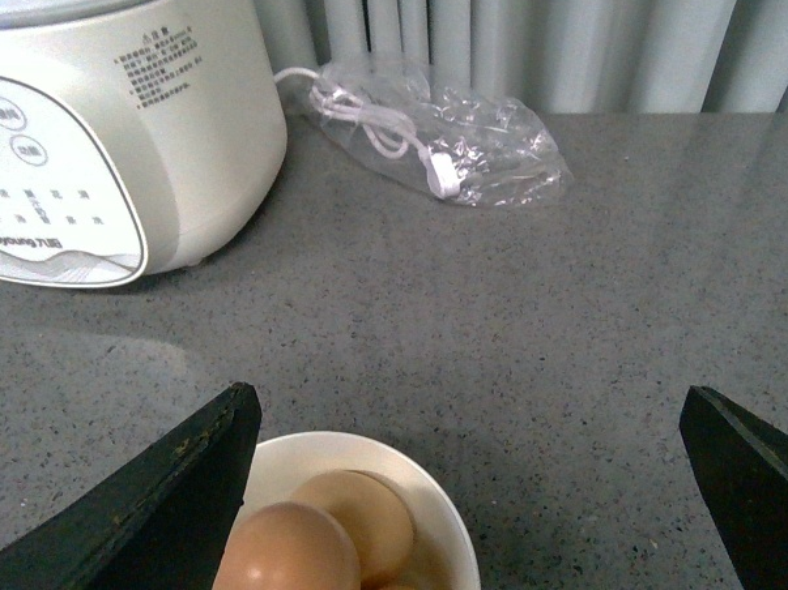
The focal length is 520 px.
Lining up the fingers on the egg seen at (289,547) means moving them 1.7 inches to the left and 2.5 inches down.
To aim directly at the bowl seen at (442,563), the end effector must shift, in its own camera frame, down.
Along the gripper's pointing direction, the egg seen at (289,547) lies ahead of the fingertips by 0.4 inches.
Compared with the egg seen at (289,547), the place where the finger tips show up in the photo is higher.
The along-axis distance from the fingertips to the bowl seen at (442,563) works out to 1.3 inches.
